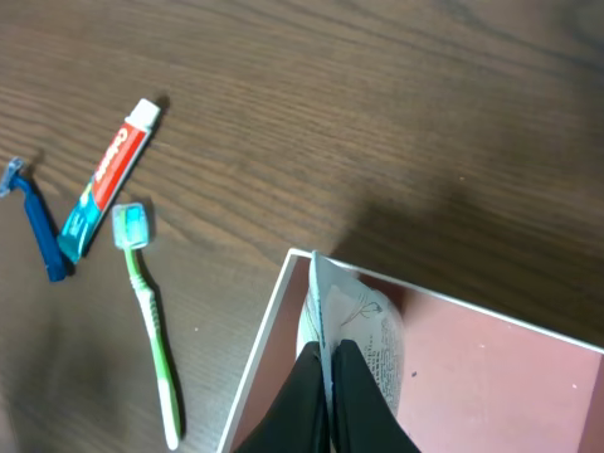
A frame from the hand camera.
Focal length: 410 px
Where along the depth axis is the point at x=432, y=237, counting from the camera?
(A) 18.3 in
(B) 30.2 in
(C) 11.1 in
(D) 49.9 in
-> C
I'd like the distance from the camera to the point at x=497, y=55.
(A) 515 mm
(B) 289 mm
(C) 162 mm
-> B
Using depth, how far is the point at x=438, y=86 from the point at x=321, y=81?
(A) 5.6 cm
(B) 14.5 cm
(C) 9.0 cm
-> C
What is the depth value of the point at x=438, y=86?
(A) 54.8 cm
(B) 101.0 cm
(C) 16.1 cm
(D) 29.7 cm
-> D
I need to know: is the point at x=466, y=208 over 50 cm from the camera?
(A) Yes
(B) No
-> B
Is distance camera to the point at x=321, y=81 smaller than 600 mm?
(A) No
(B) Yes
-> B
